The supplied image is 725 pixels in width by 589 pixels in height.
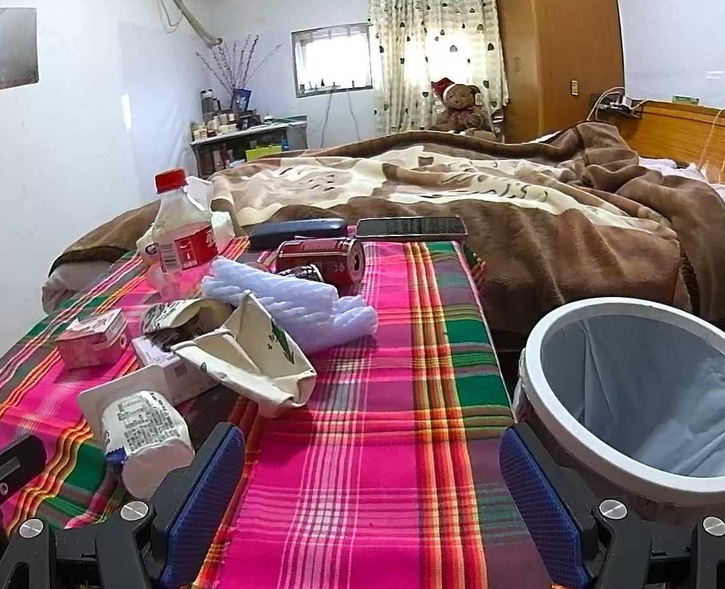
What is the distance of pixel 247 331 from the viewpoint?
0.873 feet

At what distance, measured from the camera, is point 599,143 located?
1.360 metres

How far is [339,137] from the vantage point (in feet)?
8.906

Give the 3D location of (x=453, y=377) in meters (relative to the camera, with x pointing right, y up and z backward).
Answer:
(0.065, -0.058, -0.271)

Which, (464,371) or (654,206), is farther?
(654,206)

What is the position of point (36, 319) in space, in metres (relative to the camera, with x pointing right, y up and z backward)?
(-1.300, -0.063, -1.182)

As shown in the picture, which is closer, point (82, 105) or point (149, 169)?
point (82, 105)

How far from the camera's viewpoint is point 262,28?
7.786 feet

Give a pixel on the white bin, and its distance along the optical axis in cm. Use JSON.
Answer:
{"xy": [651, 487], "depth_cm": 15.3}

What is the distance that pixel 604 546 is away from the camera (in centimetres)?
5.9

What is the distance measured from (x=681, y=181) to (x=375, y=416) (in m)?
0.991

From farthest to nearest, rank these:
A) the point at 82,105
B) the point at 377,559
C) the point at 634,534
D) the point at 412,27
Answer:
the point at 412,27, the point at 82,105, the point at 377,559, the point at 634,534

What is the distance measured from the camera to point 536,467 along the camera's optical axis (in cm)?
8.4

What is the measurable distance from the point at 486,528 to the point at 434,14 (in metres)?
2.944

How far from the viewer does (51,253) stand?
1266 mm

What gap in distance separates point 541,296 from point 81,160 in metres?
1.879

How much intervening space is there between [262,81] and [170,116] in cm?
79.4

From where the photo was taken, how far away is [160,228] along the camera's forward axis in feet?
1.057
